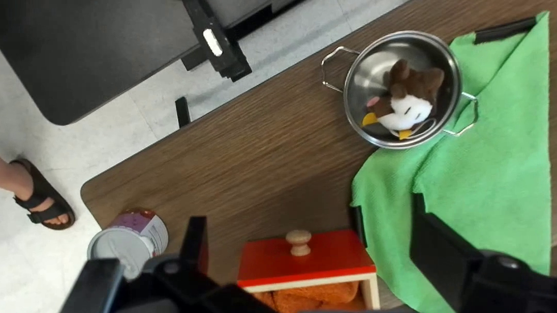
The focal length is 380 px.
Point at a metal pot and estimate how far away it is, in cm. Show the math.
Pixel: (414, 45)
Opposite edges: (386, 36), (413, 146)
Size in the image = √((413 - 386)² + (146 - 36)²) = 113 px
Actual size ≈ 9.8 cm
Depth = focal length · actual size / size in the image = 380 · 9.8 / 113 = 33.0 cm
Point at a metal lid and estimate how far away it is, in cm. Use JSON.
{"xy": [117, 243], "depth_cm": 37.5}
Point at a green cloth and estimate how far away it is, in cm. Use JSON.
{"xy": [478, 172], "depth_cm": 35.7}
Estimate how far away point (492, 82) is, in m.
0.316
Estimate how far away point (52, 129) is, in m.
1.162
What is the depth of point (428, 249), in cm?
14.8
